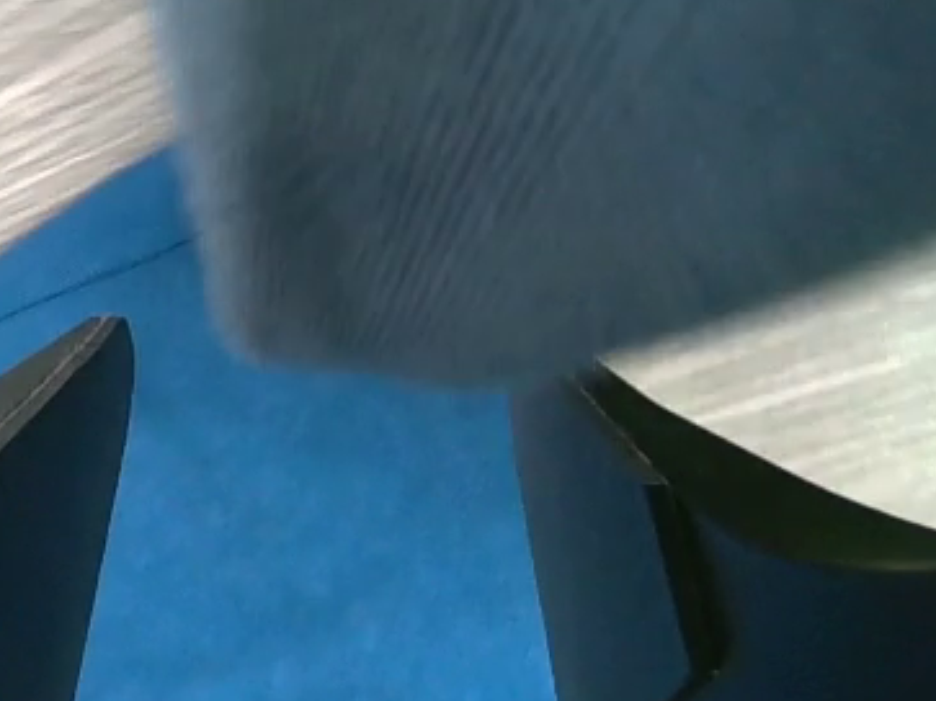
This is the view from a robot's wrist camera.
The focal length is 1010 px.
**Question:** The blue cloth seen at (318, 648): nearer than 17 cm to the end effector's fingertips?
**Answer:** yes

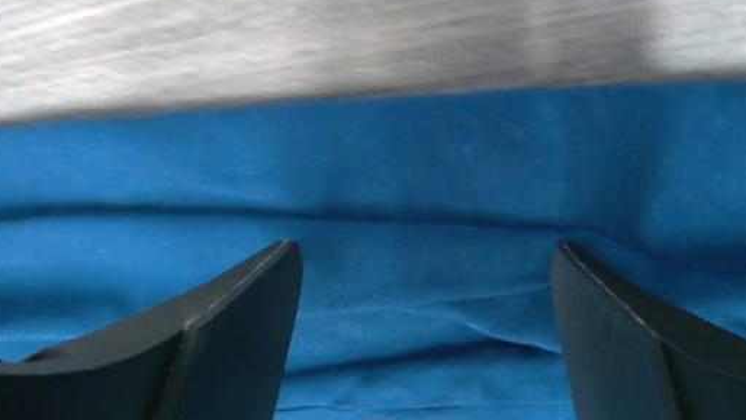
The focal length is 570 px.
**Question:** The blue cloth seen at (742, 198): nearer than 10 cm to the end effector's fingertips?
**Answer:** yes

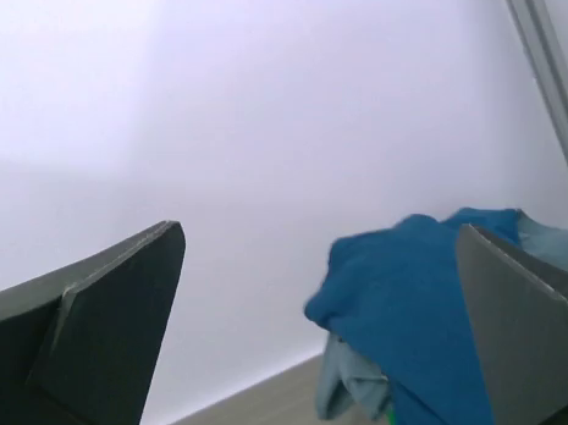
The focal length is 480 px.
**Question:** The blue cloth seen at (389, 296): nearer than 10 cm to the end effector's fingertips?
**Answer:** no

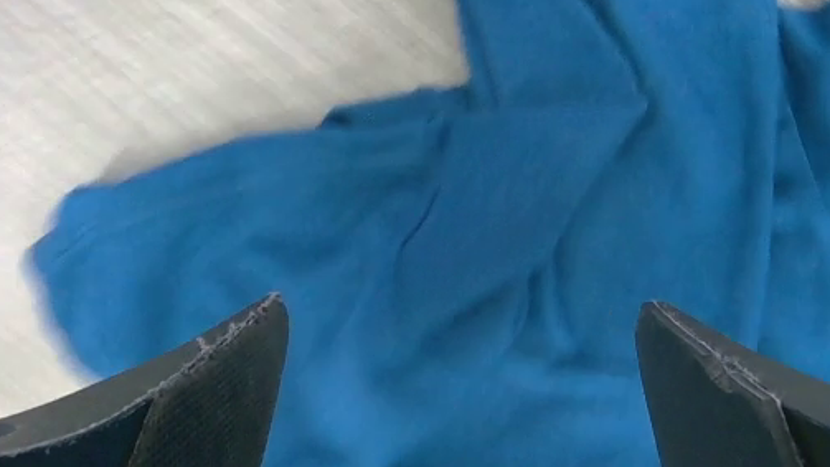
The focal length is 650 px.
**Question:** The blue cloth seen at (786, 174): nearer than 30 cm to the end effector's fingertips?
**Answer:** yes

